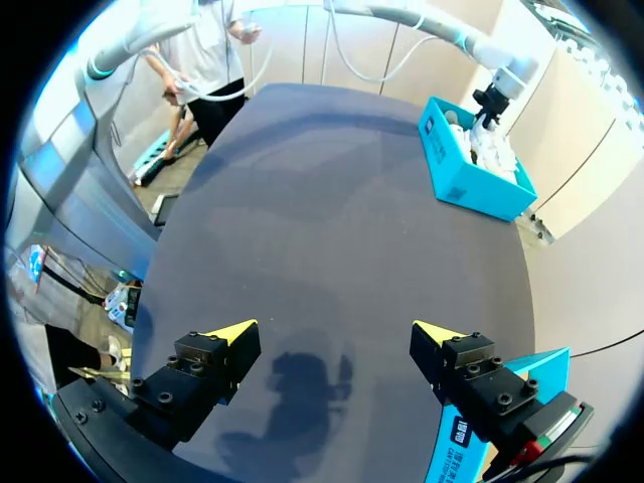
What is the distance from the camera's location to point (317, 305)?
351 millimetres

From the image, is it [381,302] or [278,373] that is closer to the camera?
[278,373]

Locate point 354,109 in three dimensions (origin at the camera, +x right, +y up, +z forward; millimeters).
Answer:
(67, 497, 643)

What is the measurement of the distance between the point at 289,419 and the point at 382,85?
2203 millimetres

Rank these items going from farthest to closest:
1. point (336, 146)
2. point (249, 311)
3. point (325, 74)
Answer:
point (325, 74), point (336, 146), point (249, 311)

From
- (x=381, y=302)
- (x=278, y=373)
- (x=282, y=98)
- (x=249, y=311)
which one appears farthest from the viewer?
(x=282, y=98)

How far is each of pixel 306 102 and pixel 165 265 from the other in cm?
69.3

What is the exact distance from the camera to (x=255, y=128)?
0.544 meters

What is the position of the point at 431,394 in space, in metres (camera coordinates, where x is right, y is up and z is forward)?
(0.176, -0.272, 0.293)

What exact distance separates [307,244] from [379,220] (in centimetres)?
16.0

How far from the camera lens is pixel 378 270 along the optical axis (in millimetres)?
390

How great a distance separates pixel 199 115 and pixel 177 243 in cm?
79.8

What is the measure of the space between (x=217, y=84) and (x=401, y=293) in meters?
1.166

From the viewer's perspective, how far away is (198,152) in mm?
1510

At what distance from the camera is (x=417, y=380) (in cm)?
30.5

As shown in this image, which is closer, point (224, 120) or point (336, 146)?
point (336, 146)

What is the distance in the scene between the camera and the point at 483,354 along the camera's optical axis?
2.52 inches

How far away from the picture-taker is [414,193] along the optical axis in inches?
19.11

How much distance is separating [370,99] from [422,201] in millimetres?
548

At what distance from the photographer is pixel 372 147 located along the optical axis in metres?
0.546

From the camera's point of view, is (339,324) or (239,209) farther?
(239,209)

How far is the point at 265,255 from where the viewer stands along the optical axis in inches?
14.92

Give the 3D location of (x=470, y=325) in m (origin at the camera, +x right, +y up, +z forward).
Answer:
(0.280, -0.162, 0.356)
